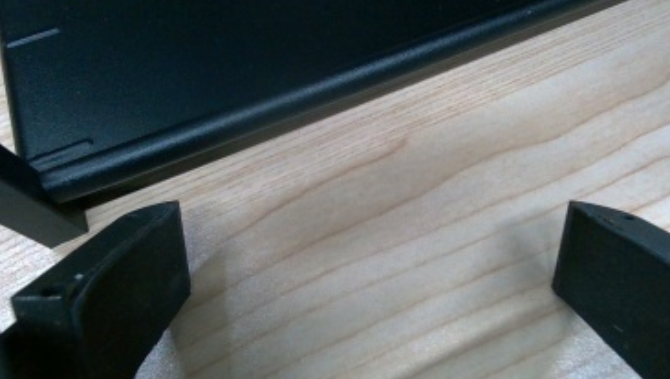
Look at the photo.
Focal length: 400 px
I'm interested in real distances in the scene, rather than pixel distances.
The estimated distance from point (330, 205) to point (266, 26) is 7 cm.
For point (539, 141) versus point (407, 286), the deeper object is point (539, 141).
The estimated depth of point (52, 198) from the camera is 12 cm.
